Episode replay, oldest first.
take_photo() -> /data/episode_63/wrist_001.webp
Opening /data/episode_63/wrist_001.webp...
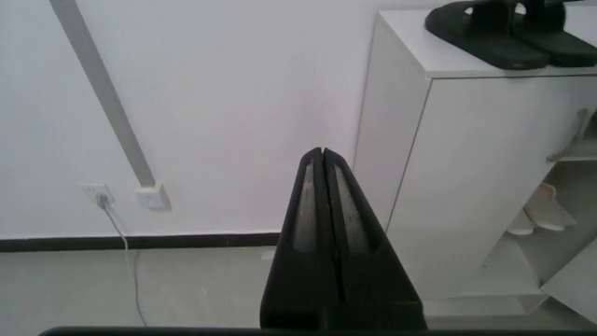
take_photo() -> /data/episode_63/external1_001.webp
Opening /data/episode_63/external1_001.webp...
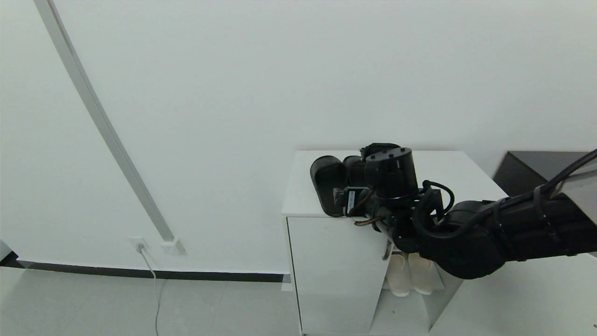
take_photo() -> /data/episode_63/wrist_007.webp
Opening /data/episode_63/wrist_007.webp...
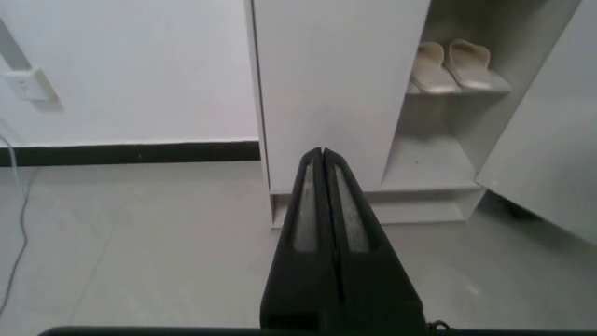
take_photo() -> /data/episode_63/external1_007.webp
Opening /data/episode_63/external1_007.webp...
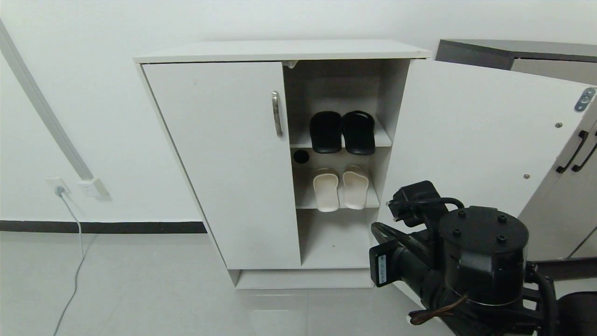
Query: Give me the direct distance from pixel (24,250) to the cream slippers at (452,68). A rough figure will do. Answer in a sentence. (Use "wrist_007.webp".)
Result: A straight line from pixel (24,250) to the cream slippers at (452,68) would be 122 cm long.
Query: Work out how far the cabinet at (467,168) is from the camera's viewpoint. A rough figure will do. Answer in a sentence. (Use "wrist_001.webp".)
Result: The camera sees the cabinet at (467,168) at a depth of 55 cm.
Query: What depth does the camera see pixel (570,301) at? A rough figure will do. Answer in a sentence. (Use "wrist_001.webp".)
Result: Seen from the camera, pixel (570,301) lies at a depth of 88 cm.
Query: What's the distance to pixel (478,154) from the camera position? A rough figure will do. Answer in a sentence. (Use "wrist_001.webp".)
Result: Pixel (478,154) lies at roughly 53 cm from the camera.
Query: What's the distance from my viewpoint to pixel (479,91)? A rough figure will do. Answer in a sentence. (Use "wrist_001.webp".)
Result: The distance between the camera and pixel (479,91) comes out to 44 cm.
